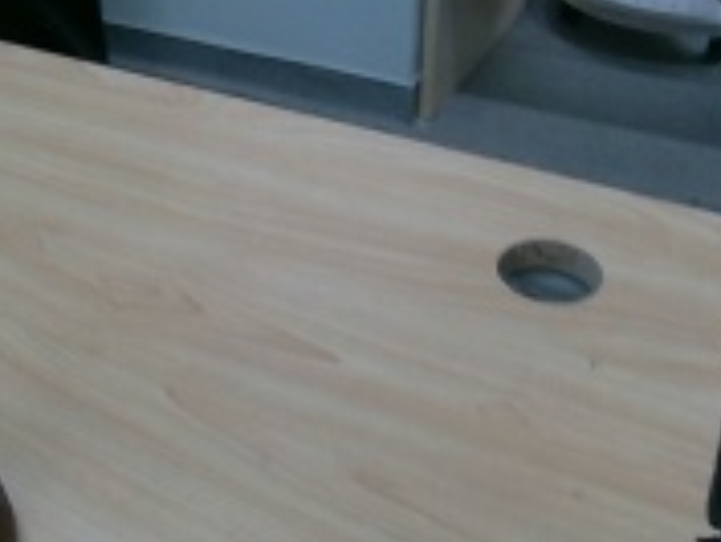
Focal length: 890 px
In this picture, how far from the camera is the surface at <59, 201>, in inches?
18.9 in
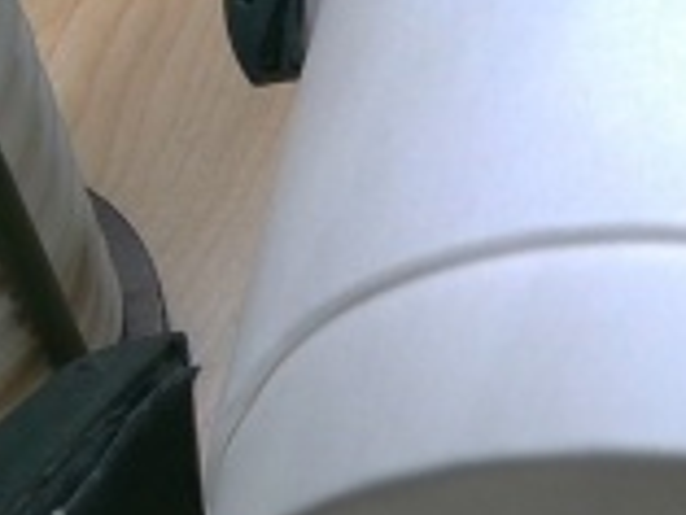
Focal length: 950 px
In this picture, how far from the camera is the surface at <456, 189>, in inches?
2.7 in
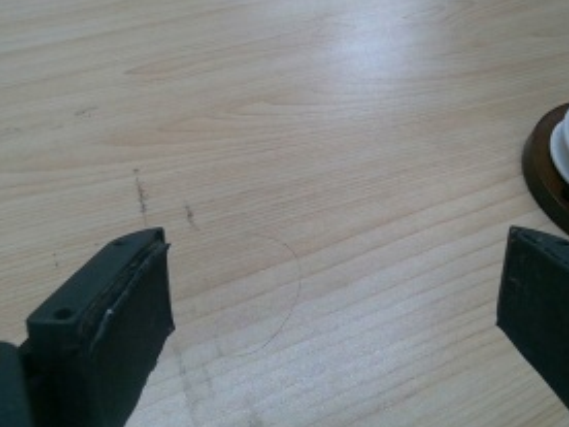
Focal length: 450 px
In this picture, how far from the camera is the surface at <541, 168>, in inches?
9.0 in
